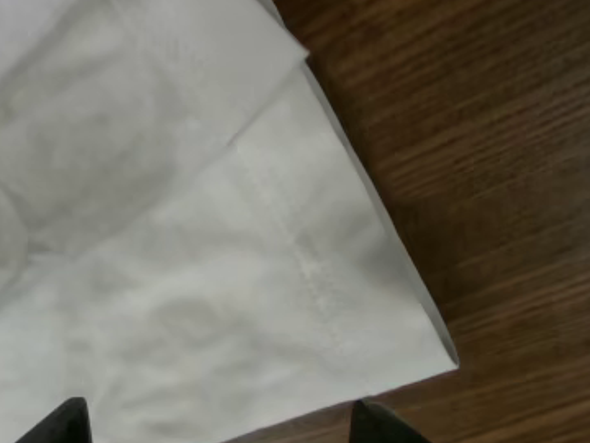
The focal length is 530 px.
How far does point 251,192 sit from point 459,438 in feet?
0.33

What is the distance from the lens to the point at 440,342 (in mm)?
156

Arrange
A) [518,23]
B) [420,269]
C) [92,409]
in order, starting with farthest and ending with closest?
[92,409], [420,269], [518,23]

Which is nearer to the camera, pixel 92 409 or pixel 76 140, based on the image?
pixel 76 140

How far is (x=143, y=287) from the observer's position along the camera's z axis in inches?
6.12

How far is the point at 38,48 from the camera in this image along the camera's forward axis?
0.437 feet

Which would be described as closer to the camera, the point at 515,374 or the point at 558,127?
the point at 558,127

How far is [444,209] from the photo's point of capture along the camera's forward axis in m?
0.14

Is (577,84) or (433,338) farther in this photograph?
(433,338)

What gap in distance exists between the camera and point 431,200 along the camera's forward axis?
0.14 m

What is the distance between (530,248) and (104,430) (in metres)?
0.14

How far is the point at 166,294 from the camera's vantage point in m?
0.16

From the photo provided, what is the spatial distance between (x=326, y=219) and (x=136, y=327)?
0.07m

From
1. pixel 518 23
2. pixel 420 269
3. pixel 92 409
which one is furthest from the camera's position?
pixel 92 409

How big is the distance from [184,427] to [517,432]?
0.10 metres

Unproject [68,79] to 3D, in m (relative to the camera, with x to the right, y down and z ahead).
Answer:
(-0.060, -0.038, 0.136)

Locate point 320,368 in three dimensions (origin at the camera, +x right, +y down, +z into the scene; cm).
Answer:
(0.7, 4.4, 16.1)

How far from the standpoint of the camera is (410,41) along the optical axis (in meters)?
0.13

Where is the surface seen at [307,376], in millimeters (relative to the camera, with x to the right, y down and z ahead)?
(3, 47, 163)

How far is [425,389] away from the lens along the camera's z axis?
0.16m

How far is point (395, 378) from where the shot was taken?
16.1 cm

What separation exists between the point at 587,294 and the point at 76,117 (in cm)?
14.5
